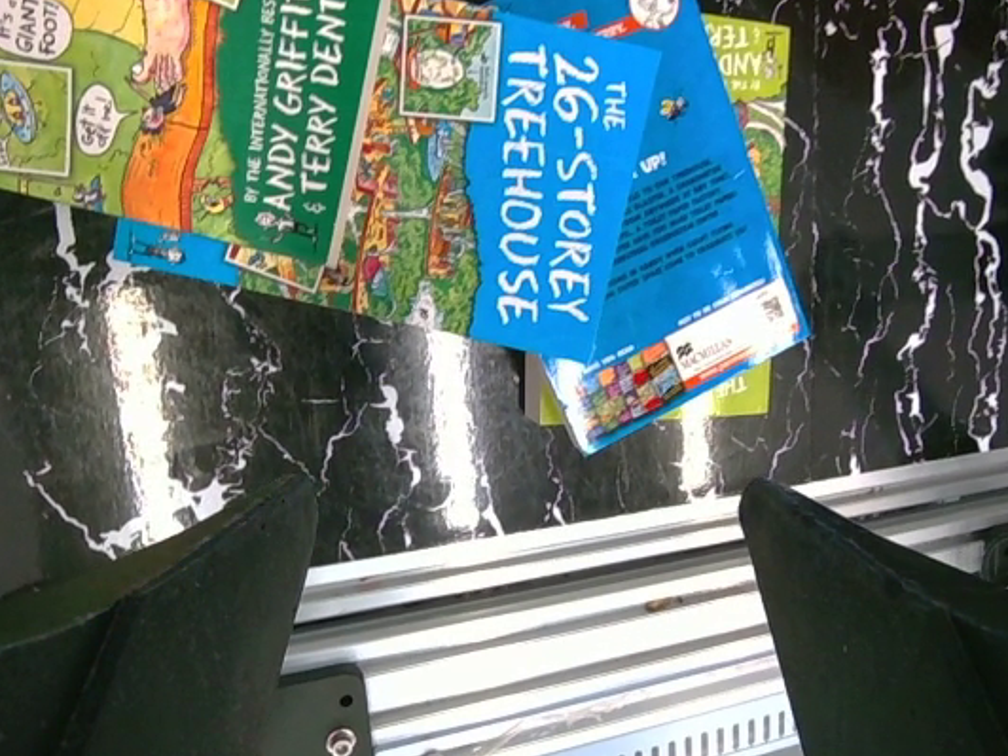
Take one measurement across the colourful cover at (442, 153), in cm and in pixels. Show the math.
Real span ≈ 12.6 cm
Edges: (403, 320), (476, 8)
Apparent span = √((476 − 403)² + (320 − 8)²) = 320 px
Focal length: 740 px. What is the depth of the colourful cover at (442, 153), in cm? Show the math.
Distance = focal length × real span ÷ apparent span = 740 × 12.6 ÷ 320 = 29.1 cm
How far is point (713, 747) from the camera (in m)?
0.446
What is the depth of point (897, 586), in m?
0.089
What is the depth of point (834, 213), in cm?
42.0
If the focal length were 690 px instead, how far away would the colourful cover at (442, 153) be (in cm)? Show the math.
Distance = focal length × real span ÷ apparent span = 690 × 12.6 ÷ 320 = 27.2 cm
